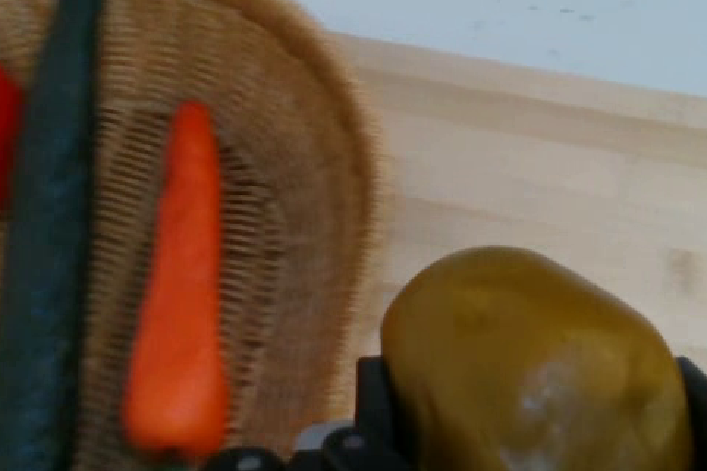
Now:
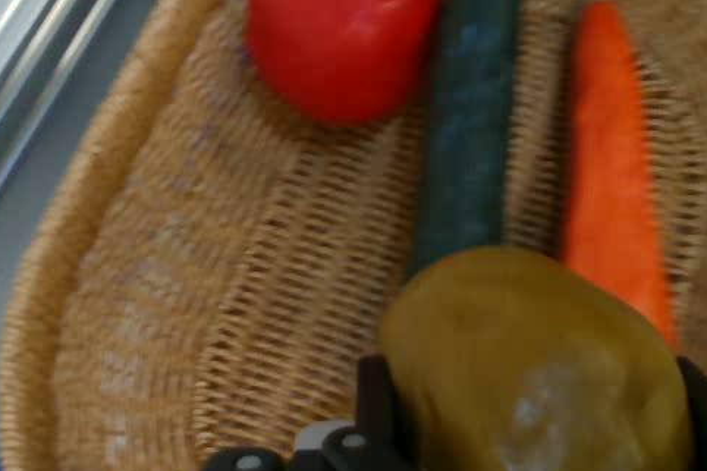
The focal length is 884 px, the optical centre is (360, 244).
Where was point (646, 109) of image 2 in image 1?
[235, 195]
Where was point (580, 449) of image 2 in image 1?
moved
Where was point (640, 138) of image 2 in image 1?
[218, 224]
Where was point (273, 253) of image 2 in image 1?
out of view
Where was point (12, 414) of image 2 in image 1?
out of view
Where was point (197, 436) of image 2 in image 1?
out of view
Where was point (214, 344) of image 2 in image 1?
out of view
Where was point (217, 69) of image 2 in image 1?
out of view
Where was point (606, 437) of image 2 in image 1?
moved
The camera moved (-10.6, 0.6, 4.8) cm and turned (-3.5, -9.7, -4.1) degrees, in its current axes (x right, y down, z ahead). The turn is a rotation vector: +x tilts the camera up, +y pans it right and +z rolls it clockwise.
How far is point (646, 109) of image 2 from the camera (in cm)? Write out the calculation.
Match in image 1: (235, 195)
Lens distortion: small
Corrected for the turn = (235, 195) rotated by (3.5, 9.7, 4.1) degrees = (391, 138)
Parallax in x = 391 - 646 = -255 px
Pixels from centre = 391 - 360 = 31 px
Depth = (focal length × move right - pixels from centre × move ahead) / parallax = (884 × (-10.6) - 31 × 4.8) / (-255) = (-9370.4 - 148.8) / (-255) = -9519.2 / (-255) = 37.3 cm
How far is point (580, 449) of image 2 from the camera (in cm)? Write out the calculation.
Match in image 1: it moved, so can't triangulate
Depth by eye ≈ 14.2 cm
